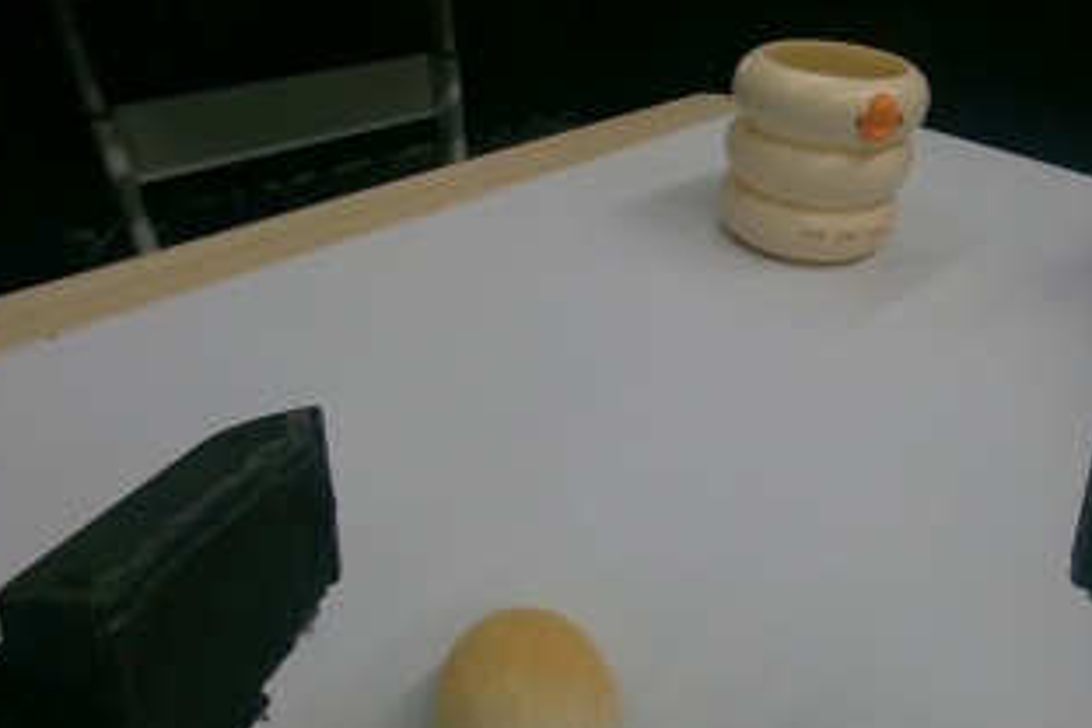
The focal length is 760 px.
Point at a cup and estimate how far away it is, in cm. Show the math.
Location: (831, 96)
Edges: (725, 139), (913, 163)
Size in pixels = sqrt((913 - 725)^2 + (163 - 139)^2) = 190 px
Physical size: about 10.0 cm
Distance from the camera = focal length * physical size / size in pixels = 760 * 10.0 / 190 = 40.0 cm
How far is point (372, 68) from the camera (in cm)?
169.2
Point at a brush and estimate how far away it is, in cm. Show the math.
Location: (526, 712)
Edges: (435, 705), (617, 705)
Size in pixels = 617 - 435 = 182 px
Physical size: about 4.4 cm
Distance from the camera = focal length * physical size / size in pixels = 760 * 4.4 / 182 = 18.4 cm
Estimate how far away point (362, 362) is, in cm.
32.9
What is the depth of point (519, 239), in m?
0.426
